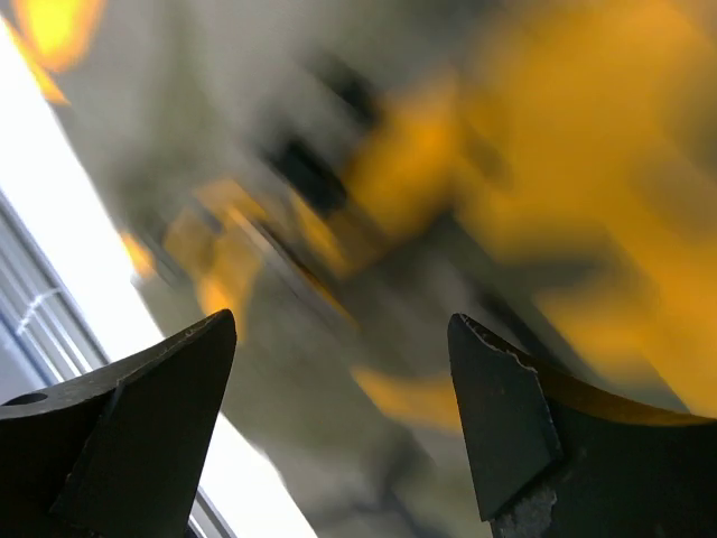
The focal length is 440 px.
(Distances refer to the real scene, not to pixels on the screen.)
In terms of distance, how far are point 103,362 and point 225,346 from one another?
215 millimetres

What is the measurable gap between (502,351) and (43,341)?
363 mm

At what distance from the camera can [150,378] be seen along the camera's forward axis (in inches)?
3.56

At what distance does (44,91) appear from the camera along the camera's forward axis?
22.6 centimetres

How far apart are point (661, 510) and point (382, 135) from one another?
0.121m

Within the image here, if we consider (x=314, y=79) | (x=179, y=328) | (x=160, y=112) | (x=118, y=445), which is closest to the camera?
(x=118, y=445)

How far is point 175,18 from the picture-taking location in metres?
0.168

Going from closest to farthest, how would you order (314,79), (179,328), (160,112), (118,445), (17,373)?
(118,445), (314,79), (160,112), (179,328), (17,373)

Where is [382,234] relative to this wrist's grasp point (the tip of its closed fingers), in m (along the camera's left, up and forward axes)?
(-0.015, 0.031, 0.006)

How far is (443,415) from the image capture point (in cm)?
17.1

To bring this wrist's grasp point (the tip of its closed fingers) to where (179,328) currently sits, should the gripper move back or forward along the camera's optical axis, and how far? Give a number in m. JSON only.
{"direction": "forward", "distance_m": 0.096}

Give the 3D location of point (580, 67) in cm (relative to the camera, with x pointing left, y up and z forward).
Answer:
(-5.6, 5.2, 10.9)

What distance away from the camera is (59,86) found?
0.218 meters

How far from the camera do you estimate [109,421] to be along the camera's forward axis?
75 millimetres

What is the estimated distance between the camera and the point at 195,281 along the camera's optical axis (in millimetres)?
222

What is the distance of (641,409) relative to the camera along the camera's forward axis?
0.070 m

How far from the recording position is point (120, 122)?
0.676 feet

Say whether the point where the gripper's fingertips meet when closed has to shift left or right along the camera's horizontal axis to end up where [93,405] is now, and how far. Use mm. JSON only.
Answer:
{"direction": "left", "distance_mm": 38}

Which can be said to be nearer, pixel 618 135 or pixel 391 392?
pixel 618 135

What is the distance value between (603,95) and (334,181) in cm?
8.6

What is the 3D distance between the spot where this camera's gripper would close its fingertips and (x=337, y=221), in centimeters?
3.9

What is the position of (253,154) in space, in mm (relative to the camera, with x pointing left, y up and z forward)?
(42, 48, 173)

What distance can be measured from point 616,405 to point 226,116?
0.162 metres

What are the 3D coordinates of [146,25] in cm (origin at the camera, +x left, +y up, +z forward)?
(8.6, 10.2, 17.6)

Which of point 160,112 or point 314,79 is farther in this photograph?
point 160,112

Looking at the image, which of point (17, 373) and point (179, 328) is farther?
point (17, 373)

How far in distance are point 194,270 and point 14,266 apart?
19.4 centimetres
